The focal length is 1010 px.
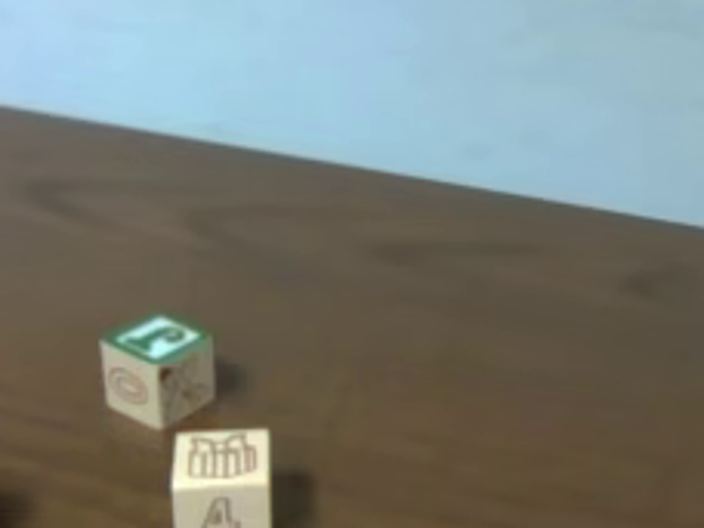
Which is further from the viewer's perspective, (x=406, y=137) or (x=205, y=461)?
(x=406, y=137)

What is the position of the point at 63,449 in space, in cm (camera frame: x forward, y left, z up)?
(39.5, 10.2, -6.8)

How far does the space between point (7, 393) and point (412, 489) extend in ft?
0.541

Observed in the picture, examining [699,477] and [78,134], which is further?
[78,134]

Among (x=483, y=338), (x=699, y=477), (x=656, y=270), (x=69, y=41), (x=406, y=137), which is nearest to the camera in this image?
(x=699, y=477)

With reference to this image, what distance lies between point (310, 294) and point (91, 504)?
6.49 inches

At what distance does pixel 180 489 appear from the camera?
33.2 centimetres

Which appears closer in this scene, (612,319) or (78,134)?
(612,319)

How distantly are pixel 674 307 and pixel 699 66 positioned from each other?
6.50 inches

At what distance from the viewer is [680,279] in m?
0.531

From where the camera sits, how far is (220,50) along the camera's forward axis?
0.672 meters

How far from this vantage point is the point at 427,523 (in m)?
0.358

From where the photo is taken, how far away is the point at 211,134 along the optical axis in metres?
0.699

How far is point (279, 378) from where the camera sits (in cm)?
43.8

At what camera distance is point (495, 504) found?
366 mm

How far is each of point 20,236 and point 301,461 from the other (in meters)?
0.228

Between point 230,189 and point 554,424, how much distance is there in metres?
0.272

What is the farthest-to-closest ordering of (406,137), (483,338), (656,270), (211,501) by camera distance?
(406,137) > (656,270) > (483,338) > (211,501)

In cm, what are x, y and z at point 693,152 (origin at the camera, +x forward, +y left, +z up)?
(59.7, -21.0, 7.0)

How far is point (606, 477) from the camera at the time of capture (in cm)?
38.0

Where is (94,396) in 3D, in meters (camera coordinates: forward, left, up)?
(0.425, 0.098, -0.053)

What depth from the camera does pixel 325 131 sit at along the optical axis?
2.197 ft

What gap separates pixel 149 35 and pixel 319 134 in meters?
0.121
